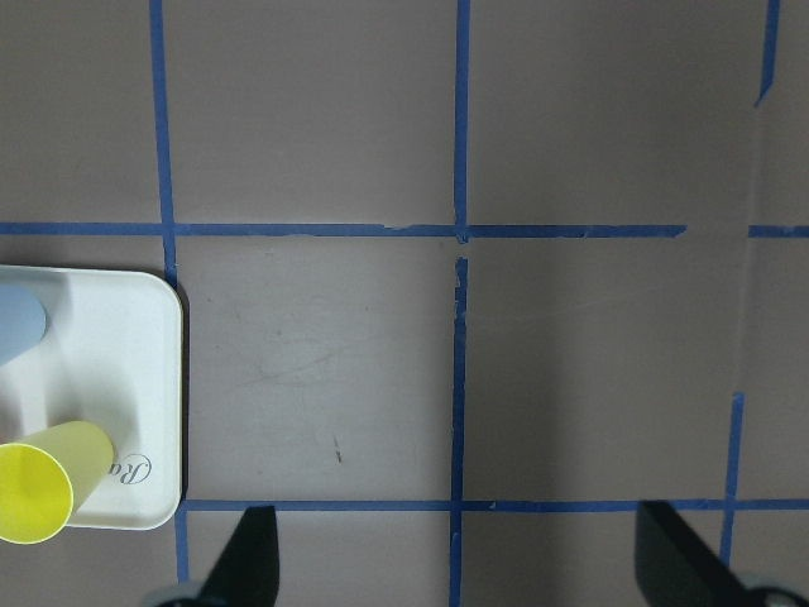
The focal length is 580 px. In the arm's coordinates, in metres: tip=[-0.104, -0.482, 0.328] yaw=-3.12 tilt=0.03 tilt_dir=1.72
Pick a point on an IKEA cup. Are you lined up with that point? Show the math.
IKEA cup: at (41, 506)
Where the gripper would land: (421, 321)
Gap right in the picture ≈ -0.302 m
Gap up in the picture ≈ -0.137 m
Picture right, in the arm's axes = (cos(yaw), sin(yaw)) = (cos(-3.12), sin(-3.12)) = (-1.000, -0.022)
Picture up, in the arm's axes = (-sin(yaw), cos(yaw)) = (0.022, -1.000)
Move = gap right * picture right + gap up * picture up = -0.302 * (-1.000, -0.022) + (-0.137) * (0.022, -1.000) = (0.299, 0.144) m
Target = tip + move = (-0.104, -0.482) + (0.299, 0.144) = (0.195, -0.338) m
Length of the move = sqrt(0.299^2 + 0.144^2) = 0.332 m
Lined up (within 0.02 m)? 0.332 >= 0.02, so no
